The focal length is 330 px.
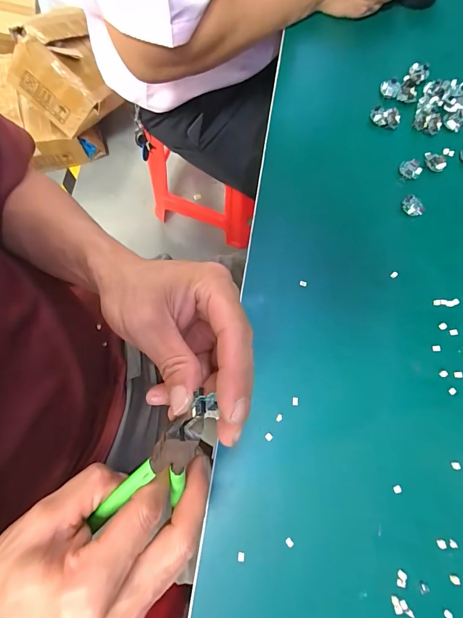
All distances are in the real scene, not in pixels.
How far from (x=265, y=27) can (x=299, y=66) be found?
0.065 metres

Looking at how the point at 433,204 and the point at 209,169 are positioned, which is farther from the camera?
the point at 209,169

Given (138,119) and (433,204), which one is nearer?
(433,204)

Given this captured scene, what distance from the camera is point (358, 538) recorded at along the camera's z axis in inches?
11.94

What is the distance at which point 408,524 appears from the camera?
306 millimetres

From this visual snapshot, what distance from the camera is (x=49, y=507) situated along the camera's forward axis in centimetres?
20.1

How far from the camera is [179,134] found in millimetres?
600

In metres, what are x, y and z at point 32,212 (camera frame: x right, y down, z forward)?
(-0.178, -0.087, 0.293)

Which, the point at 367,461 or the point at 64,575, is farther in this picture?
the point at 367,461

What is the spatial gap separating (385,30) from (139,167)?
0.949 meters

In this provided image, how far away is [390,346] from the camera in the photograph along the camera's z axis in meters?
0.335

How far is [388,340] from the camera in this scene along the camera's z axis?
33.6cm

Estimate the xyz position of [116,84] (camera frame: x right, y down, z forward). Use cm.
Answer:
(-18.8, -36.7, 51.6)

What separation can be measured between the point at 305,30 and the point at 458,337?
16.93 inches

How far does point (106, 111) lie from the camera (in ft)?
3.034

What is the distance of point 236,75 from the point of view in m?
0.505

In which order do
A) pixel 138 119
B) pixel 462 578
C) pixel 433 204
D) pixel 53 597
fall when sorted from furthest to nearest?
pixel 138 119 → pixel 433 204 → pixel 462 578 → pixel 53 597

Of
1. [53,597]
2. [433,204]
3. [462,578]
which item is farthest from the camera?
[433,204]

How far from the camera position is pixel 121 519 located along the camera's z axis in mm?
188

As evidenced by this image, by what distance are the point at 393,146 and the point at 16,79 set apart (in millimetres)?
1025

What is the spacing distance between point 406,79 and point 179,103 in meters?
0.336

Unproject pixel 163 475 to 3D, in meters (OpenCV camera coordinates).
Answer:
(-0.041, 0.101, 0.208)

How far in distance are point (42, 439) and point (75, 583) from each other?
160 mm
